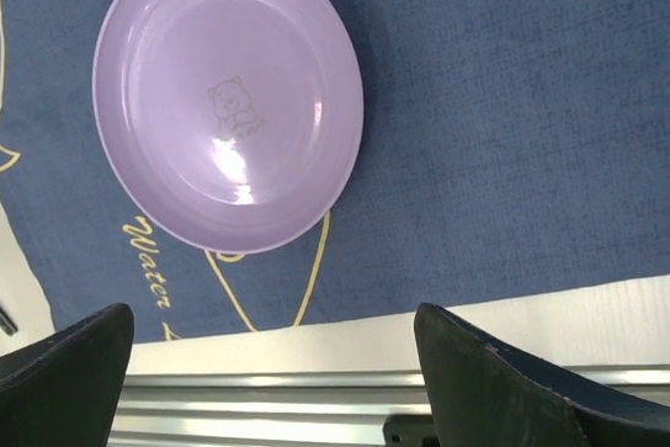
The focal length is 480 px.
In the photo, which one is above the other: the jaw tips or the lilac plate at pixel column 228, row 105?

the lilac plate at pixel column 228, row 105

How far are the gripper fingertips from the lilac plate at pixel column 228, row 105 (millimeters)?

222 mm

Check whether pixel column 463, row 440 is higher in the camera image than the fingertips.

no

